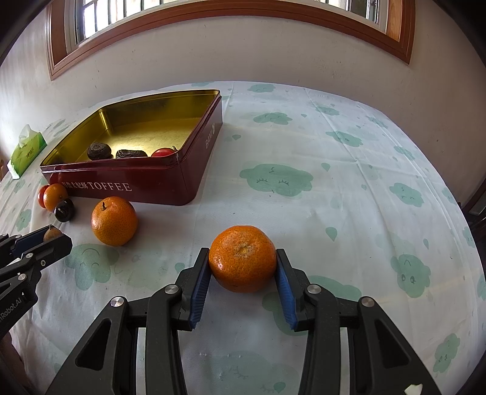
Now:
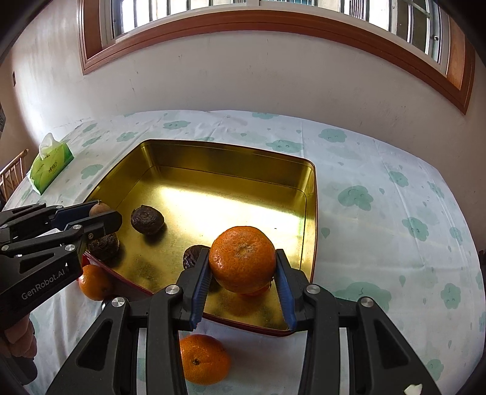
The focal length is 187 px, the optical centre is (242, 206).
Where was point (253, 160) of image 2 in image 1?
[178, 101]
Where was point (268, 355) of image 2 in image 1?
[175, 222]
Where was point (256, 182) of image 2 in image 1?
[183, 119]
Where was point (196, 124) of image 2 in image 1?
hidden
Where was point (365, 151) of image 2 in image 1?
[293, 95]
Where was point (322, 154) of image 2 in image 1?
[246, 98]
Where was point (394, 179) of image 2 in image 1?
[321, 110]
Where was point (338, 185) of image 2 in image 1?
[256, 113]
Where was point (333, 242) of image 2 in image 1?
[243, 142]
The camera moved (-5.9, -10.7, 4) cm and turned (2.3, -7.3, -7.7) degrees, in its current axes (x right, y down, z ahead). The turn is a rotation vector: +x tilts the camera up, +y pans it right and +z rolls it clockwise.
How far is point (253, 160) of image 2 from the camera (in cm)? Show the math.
Match in image 1: (178, 101)
Lens distortion: too large to triangulate
Depth ≈ 22.0 cm
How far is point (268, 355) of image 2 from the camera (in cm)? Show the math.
Match in image 1: (175, 222)
Lens distortion: too large to triangulate
Depth ≈ 11.4 cm
